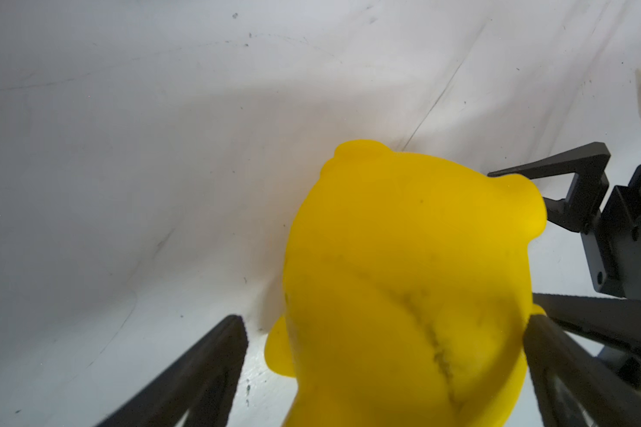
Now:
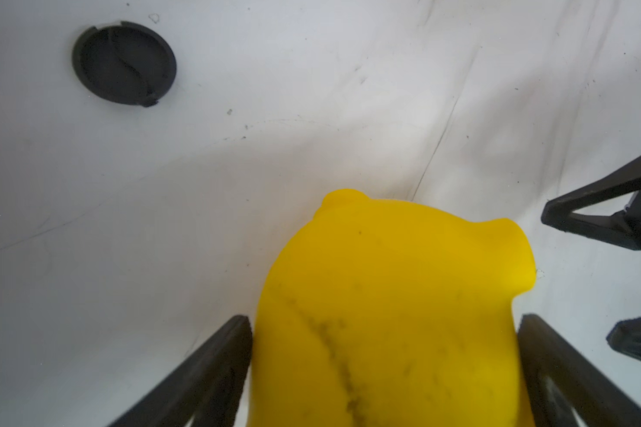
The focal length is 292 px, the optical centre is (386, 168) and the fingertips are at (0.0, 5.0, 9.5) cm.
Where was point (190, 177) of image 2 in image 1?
[185, 69]
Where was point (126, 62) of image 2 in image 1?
out of view
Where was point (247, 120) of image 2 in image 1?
[252, 29]
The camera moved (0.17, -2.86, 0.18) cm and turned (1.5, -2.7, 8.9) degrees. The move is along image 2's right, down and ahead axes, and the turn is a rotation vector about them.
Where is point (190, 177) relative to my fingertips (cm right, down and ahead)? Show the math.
Same point in image 1: (185, 69)
Lens distortion: small, but non-square pixels can throw off triangulation
Depth ~ 13.9 cm
Right of the camera = (x - centre x) * depth / focal length = (190 - 386) * 13.9 / 292 = -9.3 cm
Down from the camera = (y - centre y) * depth / focal length = (177 - 168) * 13.9 / 292 = 0.4 cm
Offset = (right, down, depth) - fingertips = (-9.3, 0.4, 13.9) - (0.0, 5.0, 9.5) = (-9.3, -4.6, 4.4) cm
Would the fingertips close on that exact spot? no
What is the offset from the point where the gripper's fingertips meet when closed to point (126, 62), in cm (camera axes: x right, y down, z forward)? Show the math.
Same point in image 1: out of view, so can't triangulate
Depth ~ 12.9 cm
Right of the camera ~ -11.5 cm
Down from the camera ~ -4.4 cm
Offset = (right, down, depth) - fingertips = (-11.5, -4.4, 12.9) - (0.0, 5.0, 9.5) = (-11.5, -9.4, 3.4) cm
Would the fingertips close on that exact spot? no
